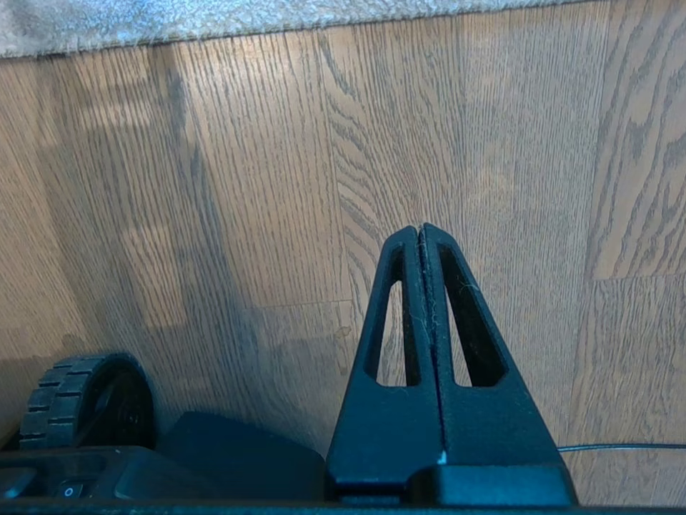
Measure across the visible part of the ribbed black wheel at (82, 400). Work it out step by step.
Real size ≈ 12.4 cm
Edges: (28, 401), (151, 400)
Size in the image = √((151 - 28)² + (401 - 400)²) = 123 px
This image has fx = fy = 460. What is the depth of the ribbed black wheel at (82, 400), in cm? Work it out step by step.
Depth = focal length · real size / size in the image = 460 · 12.4 / 123 = 46.4 cm
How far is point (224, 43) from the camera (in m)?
0.40
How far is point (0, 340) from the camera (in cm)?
52.6
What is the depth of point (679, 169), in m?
0.44
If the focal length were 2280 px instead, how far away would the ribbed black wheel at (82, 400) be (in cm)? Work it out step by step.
Depth = focal length · real size / size in the image = 2280 · 12.4 / 123 = 229.9 cm
